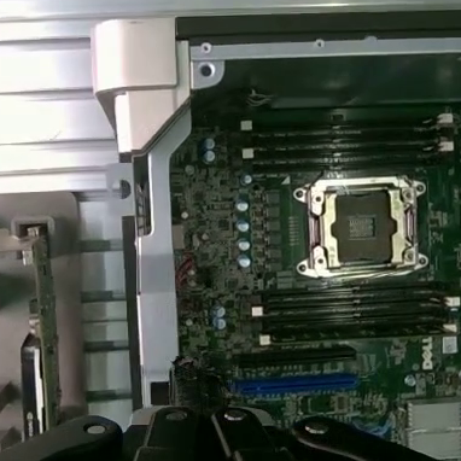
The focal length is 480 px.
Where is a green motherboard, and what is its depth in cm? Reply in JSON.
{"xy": [414, 351], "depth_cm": 36.5}
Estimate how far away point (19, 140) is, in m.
0.368
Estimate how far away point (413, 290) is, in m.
0.360
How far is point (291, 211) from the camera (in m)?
0.357
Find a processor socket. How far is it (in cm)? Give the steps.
Location: (361, 217)
Opposite edges: (309, 229), (417, 224)
Size in pixels = sqrt((417 - 309)^2 + (229 - 224)^2) = 108 px
Physical size: about 8.2 cm
Distance = focal length * physical size / size in pixels = 480 * 8.2 / 108 = 36.4 cm
